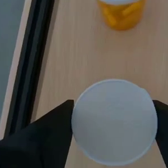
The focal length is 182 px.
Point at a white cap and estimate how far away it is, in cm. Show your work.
Position in the image: (114, 122)
Edge pixels: (71, 122), (157, 122)
Span in pixels = 157 - 71 = 86 px
Actual span ≈ 4.2 cm
Depth = focal length · actual span / span in pixels = 182 · 4.2 / 86 = 8.9 cm
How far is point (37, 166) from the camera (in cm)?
5.5
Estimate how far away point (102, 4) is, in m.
0.129
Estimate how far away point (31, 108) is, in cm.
17.9
